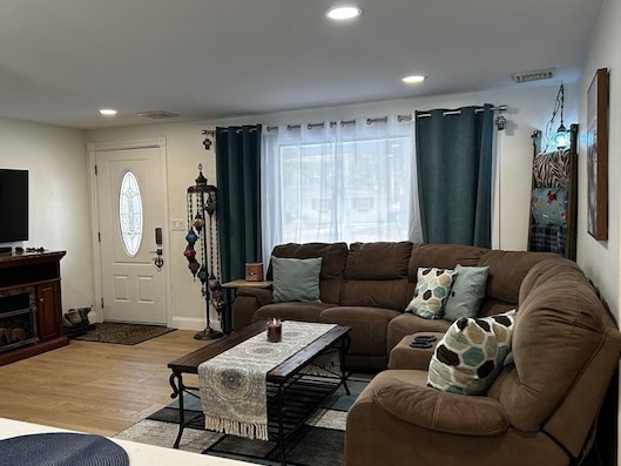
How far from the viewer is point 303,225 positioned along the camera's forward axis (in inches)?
214

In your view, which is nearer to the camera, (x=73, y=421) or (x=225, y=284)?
(x=73, y=421)

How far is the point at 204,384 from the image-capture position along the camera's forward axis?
284 centimetres

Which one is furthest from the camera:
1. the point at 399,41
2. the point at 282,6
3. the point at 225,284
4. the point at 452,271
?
the point at 225,284

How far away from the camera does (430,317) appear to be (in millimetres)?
4126

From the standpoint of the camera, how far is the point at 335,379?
13.4 feet

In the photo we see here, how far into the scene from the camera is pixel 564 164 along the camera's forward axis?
398 cm

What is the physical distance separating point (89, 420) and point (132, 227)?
3173 millimetres

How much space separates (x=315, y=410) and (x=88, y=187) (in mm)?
4349

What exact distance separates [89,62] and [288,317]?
2.48 metres

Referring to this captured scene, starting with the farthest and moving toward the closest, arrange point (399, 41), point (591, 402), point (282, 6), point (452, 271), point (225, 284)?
point (225, 284) → point (452, 271) → point (399, 41) → point (282, 6) → point (591, 402)

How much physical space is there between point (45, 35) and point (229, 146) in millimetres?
2745

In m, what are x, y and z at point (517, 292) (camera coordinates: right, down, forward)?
(1.47, 0.43, 3.89)

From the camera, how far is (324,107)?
17.4 ft

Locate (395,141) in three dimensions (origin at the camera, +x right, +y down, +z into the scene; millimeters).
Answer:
(785, -853, 5056)

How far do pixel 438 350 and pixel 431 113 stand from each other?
301cm

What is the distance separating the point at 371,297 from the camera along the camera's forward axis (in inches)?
187

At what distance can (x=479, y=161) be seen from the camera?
4.71 m

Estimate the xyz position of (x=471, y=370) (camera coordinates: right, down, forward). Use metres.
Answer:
(0.66, 0.56, 2.22)

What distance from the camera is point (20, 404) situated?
370cm

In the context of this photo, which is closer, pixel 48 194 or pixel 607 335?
pixel 607 335

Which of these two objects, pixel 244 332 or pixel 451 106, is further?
pixel 451 106

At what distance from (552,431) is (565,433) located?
4 centimetres
